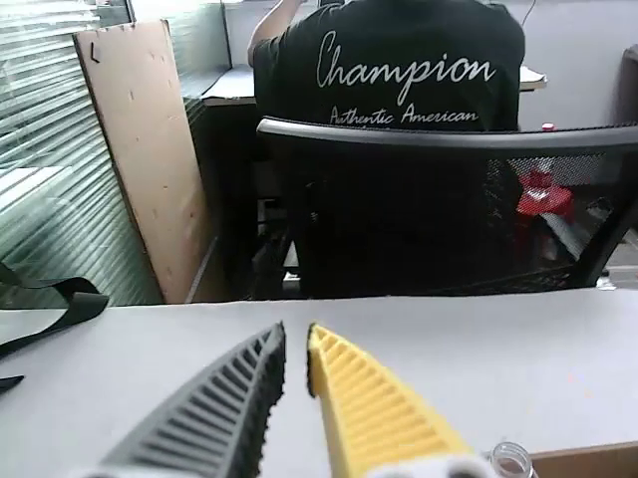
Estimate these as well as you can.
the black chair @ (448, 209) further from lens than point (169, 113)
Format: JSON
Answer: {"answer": false}
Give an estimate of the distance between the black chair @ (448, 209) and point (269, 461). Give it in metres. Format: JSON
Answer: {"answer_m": 0.342}
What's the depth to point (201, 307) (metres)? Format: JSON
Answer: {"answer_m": 0.508}
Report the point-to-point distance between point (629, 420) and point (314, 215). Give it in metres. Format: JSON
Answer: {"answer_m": 0.383}
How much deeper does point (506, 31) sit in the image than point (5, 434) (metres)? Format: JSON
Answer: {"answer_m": 0.261}
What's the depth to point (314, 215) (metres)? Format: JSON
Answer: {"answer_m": 0.584}
